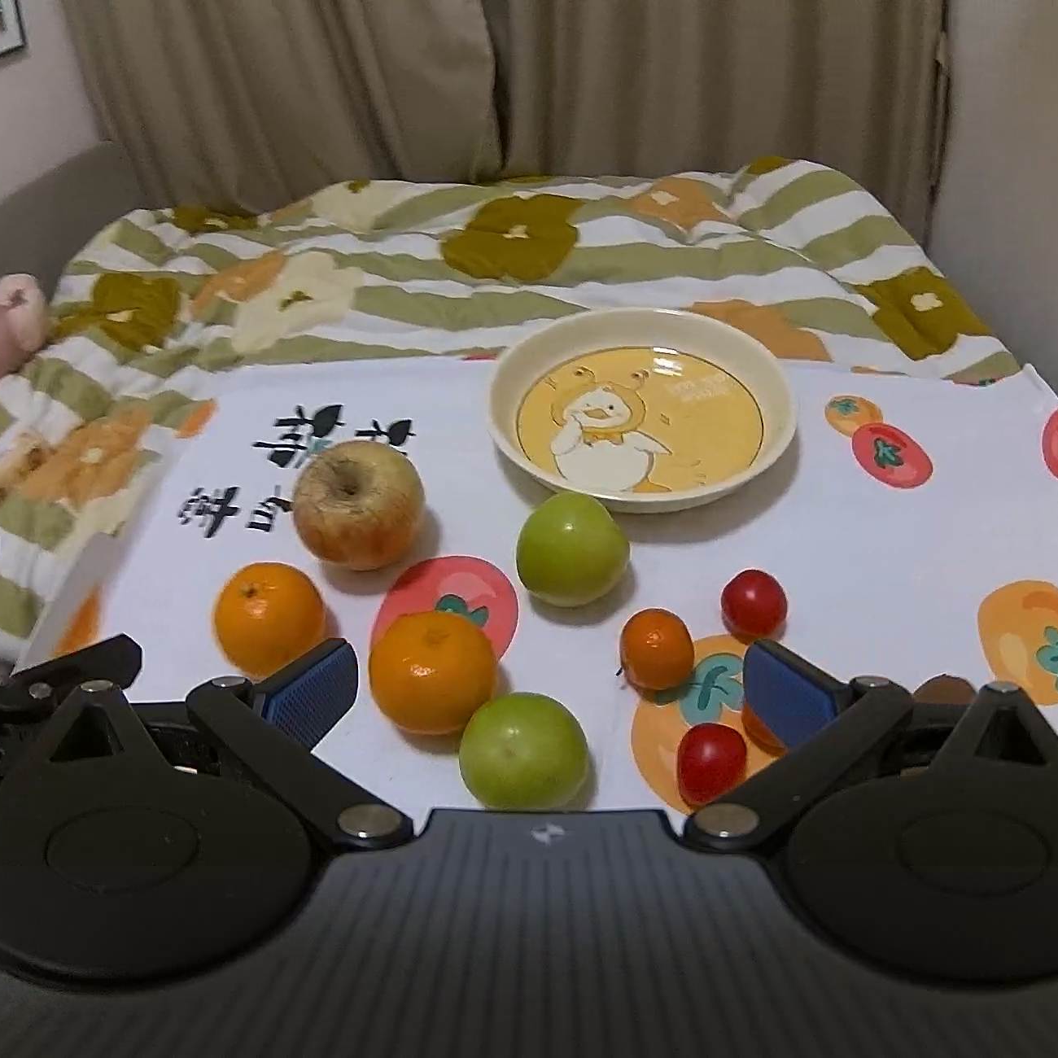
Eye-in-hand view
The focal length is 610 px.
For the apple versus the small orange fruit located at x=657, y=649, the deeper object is the apple.
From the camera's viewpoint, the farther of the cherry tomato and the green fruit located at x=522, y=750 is the cherry tomato.
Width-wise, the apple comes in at 7 cm.
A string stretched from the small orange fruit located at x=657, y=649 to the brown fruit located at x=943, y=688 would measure 13 cm.
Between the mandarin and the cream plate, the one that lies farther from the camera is the cream plate.
